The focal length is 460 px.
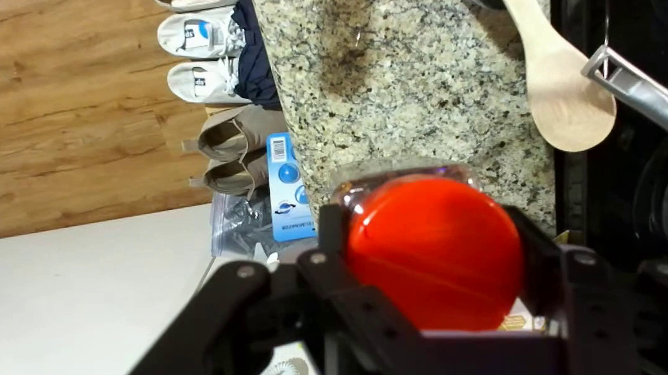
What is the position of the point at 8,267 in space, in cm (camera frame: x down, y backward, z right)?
(24.4, -141.9, -99.4)

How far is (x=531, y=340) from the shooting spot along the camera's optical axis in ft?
0.309

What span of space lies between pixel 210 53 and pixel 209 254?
1.873 feet

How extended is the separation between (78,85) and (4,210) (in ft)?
1.879

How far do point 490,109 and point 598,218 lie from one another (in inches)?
6.07

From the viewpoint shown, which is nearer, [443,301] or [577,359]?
[577,359]

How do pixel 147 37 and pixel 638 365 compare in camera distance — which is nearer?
pixel 638 365

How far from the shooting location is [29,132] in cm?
146.1

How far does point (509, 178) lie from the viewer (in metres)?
0.517

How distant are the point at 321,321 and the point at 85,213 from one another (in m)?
1.685

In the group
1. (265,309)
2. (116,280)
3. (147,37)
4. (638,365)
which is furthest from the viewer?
(147,37)

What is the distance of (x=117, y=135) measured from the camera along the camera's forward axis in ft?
4.737

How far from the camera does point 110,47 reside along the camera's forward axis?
1326 millimetres

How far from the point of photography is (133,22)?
129.1 centimetres

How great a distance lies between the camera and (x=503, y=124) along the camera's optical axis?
49.1 centimetres

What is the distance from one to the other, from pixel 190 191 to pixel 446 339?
149.1 cm

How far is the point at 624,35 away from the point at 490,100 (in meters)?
0.128

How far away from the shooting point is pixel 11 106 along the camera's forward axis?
1.429 metres

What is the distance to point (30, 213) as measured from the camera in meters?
1.587

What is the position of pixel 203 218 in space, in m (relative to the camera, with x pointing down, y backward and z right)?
(0.096, -1.412, -0.398)

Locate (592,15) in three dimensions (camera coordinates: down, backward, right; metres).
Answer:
(-0.146, -0.388, 0.218)

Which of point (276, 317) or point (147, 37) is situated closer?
point (276, 317)

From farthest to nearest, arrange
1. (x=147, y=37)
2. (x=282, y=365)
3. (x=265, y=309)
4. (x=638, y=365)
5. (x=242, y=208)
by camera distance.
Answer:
(x=147, y=37) → (x=242, y=208) → (x=282, y=365) → (x=265, y=309) → (x=638, y=365)
